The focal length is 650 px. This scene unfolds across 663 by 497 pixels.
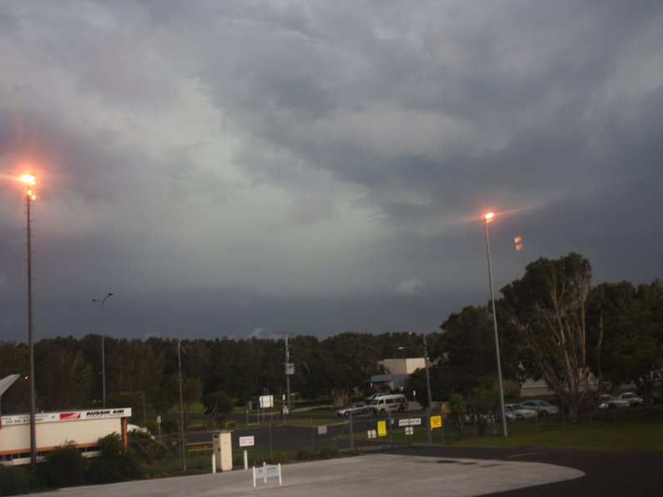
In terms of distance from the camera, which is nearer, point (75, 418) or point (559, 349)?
point (75, 418)

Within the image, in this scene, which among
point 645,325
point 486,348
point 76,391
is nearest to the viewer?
point 645,325

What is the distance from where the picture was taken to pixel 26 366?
187ft

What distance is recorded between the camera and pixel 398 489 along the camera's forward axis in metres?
19.9

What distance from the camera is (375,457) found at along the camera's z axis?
30.9m

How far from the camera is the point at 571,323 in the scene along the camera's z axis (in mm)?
48716

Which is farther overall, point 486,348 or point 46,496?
point 486,348

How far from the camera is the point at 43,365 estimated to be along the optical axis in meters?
66.2

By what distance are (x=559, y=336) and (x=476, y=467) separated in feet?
85.3

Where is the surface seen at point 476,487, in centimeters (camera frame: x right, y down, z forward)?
(431, 713, 1940)

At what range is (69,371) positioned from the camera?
52174 millimetres

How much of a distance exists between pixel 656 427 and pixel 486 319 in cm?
3865

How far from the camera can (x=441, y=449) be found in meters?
33.2

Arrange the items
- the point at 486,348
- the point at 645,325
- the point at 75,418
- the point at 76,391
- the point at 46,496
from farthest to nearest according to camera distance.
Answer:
the point at 486,348 → the point at 76,391 → the point at 645,325 → the point at 75,418 → the point at 46,496

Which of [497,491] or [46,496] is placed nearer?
[497,491]

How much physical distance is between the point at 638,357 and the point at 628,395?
78.0 ft

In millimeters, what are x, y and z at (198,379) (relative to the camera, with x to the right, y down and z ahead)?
(-13371, 13212, 65244)

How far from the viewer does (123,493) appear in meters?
22.2

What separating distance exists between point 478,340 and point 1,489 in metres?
59.3

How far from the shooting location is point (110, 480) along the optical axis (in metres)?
26.6

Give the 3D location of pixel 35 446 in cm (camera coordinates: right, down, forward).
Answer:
(-1143, 763, 2500)

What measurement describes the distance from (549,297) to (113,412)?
33392mm

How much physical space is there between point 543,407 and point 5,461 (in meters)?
45.0
